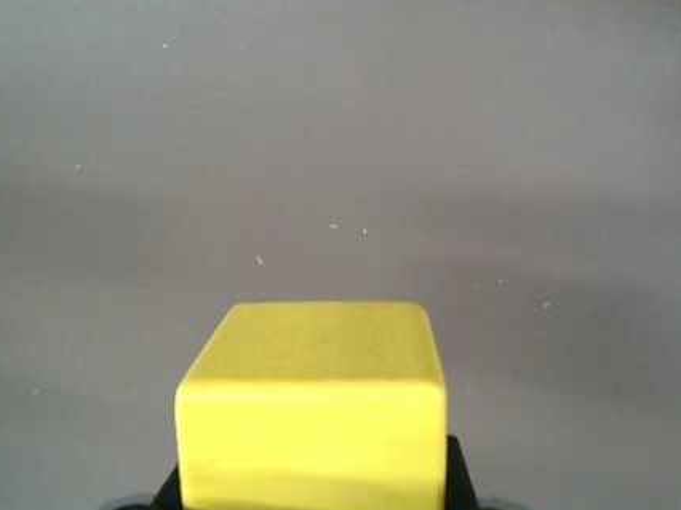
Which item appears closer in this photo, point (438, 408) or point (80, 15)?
point (438, 408)

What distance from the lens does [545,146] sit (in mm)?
377

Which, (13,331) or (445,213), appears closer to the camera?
(445,213)

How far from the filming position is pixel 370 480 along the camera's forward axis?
0.12 metres

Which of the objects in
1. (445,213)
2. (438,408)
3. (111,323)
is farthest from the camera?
(111,323)

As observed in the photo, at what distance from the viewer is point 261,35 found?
1.205ft

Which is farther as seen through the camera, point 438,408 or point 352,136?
point 352,136

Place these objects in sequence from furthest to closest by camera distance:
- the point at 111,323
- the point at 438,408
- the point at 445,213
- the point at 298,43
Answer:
the point at 111,323 > the point at 445,213 > the point at 298,43 > the point at 438,408

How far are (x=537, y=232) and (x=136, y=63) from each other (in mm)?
271

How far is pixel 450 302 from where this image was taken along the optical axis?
0.41 m

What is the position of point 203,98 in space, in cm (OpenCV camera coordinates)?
(-8.3, -9.6, 38.1)

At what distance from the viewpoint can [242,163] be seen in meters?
0.39

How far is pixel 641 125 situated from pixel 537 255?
102 millimetres

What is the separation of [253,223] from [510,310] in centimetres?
18.1

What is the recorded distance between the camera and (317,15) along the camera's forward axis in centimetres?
36.2

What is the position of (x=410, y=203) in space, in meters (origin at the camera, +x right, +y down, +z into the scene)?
(0.045, -0.033, 0.394)

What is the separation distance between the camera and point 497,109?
0.37m

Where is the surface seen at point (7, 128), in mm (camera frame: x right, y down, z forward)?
(-208, -79, 394)

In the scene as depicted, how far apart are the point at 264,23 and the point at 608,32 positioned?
0.667 ft

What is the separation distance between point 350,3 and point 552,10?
0.12 meters

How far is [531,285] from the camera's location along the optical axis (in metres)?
0.41

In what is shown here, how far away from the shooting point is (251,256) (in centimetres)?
41.1
